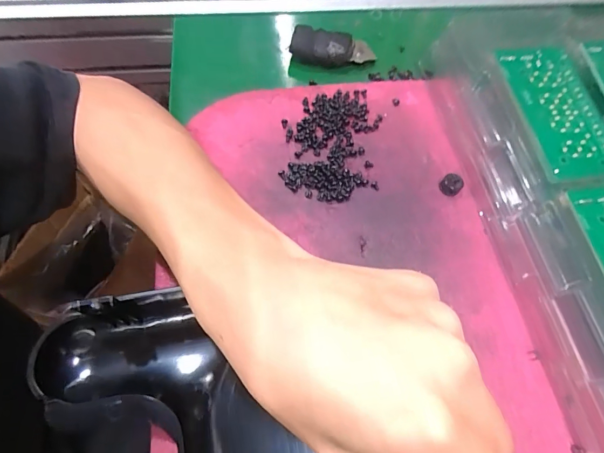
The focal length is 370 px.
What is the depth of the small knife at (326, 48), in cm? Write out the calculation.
Opposite edges: (290, 42), (375, 58)
True size parallel to the image plane: about 7.4 cm
Apparent size = sqrt((375 - 290)^2 + (58 - 42)^2) = 86 px
Distance = focal length * true size / apparent size = 370 * 7.4 / 86 = 31.8 cm
